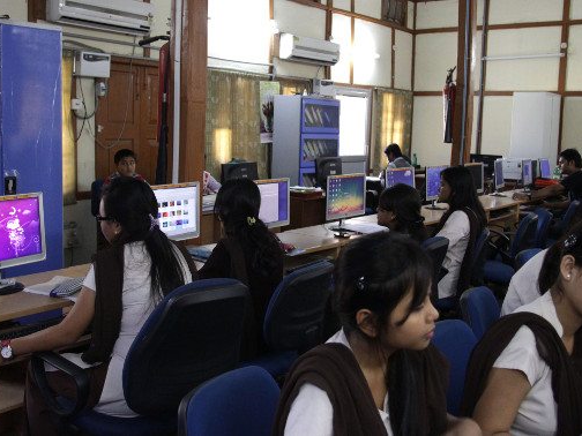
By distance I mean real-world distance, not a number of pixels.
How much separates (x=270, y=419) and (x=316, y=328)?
1.34 meters

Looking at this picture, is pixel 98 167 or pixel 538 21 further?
pixel 538 21

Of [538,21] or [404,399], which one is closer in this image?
[404,399]

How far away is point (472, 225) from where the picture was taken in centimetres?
406

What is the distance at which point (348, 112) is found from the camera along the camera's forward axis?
33.5 ft

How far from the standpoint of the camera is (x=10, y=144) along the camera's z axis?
13.8 ft

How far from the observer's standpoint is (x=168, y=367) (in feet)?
6.83

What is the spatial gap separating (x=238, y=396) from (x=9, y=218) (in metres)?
1.81

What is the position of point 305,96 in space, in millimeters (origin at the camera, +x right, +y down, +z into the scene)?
(184, -1560, 8247)

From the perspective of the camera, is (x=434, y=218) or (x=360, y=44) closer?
(x=434, y=218)

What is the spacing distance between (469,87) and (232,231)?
547 cm

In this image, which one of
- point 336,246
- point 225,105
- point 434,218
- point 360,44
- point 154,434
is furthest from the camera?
point 360,44

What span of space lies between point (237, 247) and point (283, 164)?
566 cm

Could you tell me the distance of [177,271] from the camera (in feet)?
7.74

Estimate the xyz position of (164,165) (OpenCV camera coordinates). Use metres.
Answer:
(-0.91, -0.38, 4.64)

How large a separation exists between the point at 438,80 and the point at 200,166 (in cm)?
790

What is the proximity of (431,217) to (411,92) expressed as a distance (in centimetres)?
639

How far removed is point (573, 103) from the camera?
1040cm

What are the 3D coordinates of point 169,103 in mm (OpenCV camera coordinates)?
(-863, -814, 4544)

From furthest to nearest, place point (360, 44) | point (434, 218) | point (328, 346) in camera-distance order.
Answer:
point (360, 44) > point (434, 218) > point (328, 346)

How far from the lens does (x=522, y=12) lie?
10.7 m

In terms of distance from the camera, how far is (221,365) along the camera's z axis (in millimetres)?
2234

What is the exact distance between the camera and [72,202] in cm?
599
